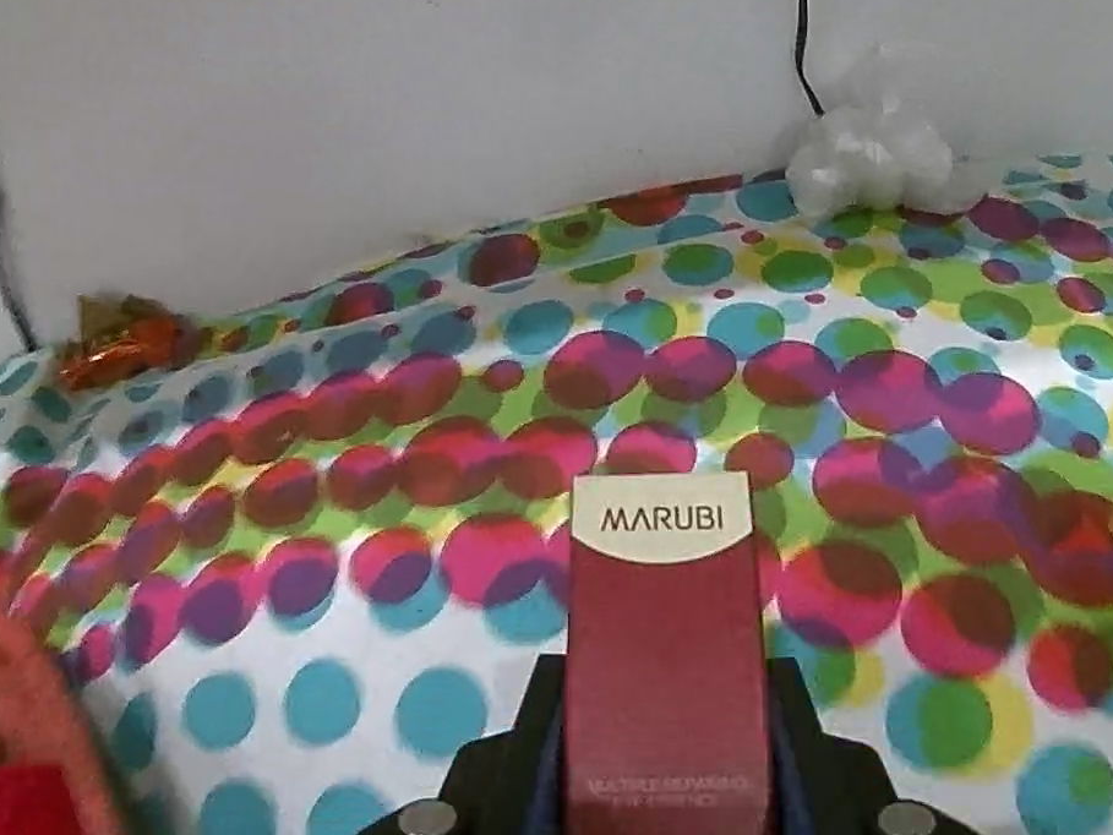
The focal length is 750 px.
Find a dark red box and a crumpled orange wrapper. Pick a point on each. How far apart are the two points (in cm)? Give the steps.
Dark red box: pixel (663, 685), depth ≈ 10.1 cm
Crumpled orange wrapper: pixel (121, 356), depth ≈ 26.9 cm
Gap across the image ≈ 25.6 cm
Depth gap = 26.9 - 10.1 = 16.8 cm
Distance = √(gap across the image² + depth gap²) = √(25.6² + 16.8²) = 30.6 cm
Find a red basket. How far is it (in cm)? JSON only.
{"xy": [66, 733], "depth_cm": 13.1}
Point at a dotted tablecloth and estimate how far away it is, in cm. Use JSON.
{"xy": [385, 709], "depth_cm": 17.1}
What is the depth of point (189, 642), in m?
0.19
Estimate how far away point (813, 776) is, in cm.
8.8
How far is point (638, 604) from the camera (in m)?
0.11
